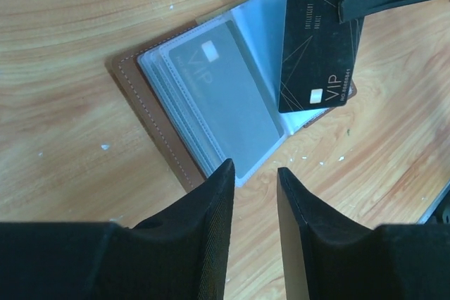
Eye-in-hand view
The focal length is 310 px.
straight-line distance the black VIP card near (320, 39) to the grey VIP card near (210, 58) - 7.0 centimetres
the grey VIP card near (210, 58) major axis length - 8.4 centimetres
